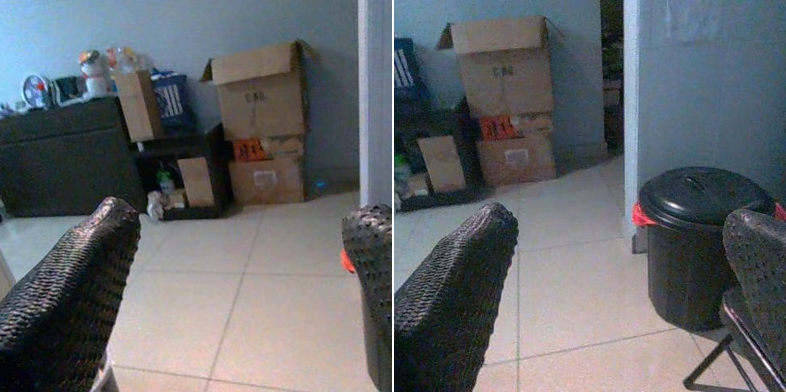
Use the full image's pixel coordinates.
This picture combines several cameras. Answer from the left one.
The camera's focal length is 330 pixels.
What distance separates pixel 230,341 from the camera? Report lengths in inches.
43.7
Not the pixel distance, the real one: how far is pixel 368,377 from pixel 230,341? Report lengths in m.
0.424
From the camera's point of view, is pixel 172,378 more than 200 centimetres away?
no
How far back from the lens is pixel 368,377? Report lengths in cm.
88.7
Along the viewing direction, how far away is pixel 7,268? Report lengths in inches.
37.0
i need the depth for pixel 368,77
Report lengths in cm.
88.4
